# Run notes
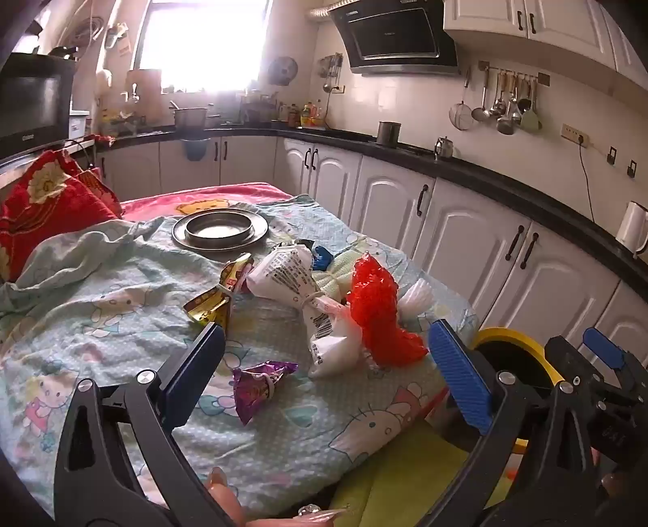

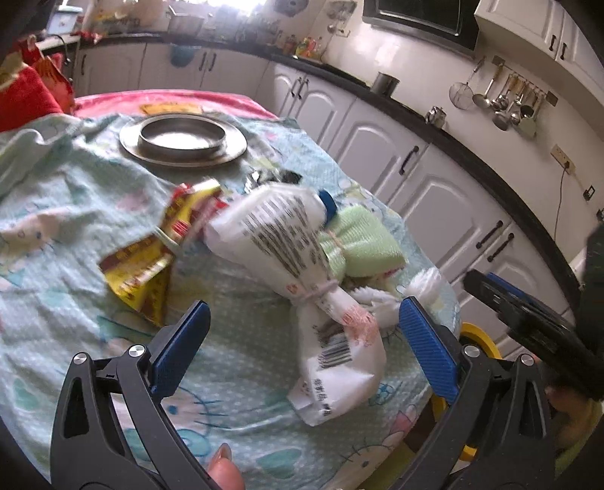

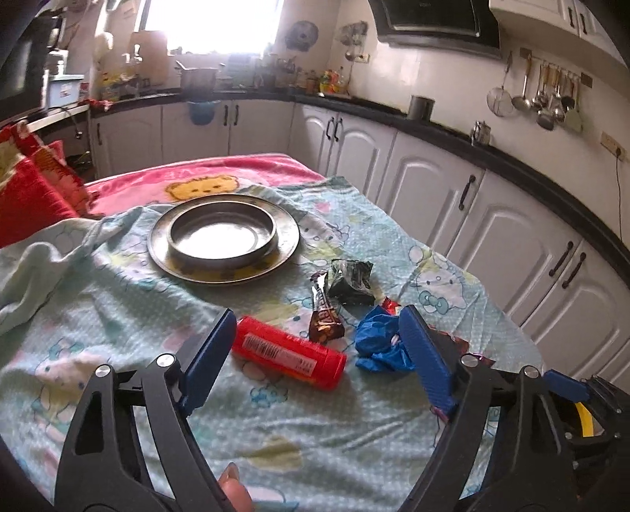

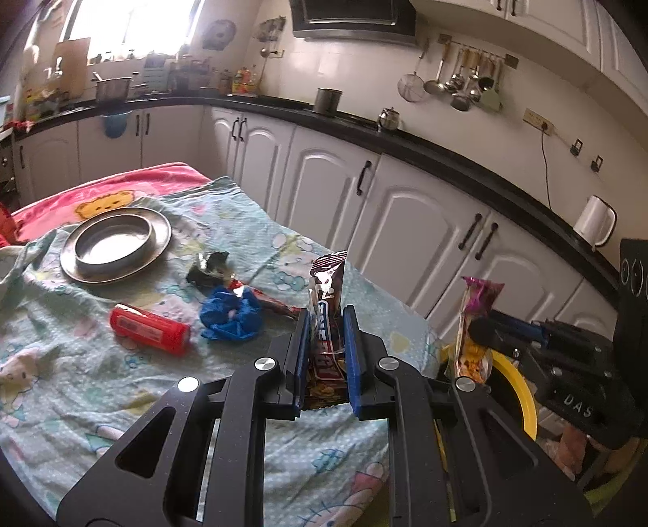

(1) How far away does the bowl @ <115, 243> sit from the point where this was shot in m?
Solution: 0.284m.
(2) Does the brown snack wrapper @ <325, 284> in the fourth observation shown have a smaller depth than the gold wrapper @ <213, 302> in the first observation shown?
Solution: Yes.
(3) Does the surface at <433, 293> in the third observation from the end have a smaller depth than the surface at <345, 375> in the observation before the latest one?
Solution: No.
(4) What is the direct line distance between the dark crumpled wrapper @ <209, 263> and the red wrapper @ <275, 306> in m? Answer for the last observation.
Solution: 0.109m.
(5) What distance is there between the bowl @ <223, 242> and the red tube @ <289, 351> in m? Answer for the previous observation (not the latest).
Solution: 0.174m.
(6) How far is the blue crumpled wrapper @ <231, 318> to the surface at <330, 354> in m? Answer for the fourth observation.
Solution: 0.165m.
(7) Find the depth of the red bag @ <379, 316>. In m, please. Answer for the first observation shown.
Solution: 0.236m.
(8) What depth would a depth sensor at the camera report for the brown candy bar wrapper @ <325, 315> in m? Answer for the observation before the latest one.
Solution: 0.212m.
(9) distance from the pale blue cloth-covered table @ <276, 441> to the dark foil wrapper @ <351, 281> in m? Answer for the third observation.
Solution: 0.171m.
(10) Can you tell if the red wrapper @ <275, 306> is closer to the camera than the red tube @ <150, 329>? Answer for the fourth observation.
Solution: No.
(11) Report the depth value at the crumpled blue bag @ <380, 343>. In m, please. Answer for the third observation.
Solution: 0.188m.
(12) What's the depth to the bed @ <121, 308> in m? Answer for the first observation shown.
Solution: 0.249m.
